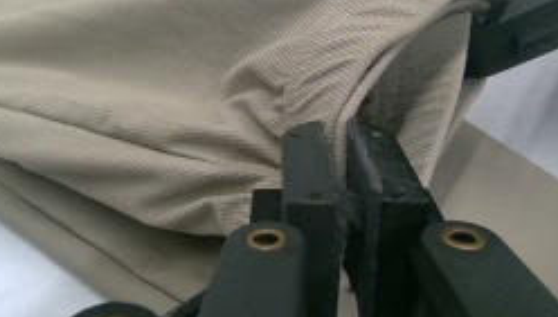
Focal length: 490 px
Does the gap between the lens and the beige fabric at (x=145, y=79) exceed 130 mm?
Yep.
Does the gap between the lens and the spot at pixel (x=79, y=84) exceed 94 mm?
Yep.
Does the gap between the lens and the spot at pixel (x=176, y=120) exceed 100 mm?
Yep.
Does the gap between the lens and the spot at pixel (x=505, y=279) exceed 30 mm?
Yep.
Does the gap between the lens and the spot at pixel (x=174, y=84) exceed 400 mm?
Nope.
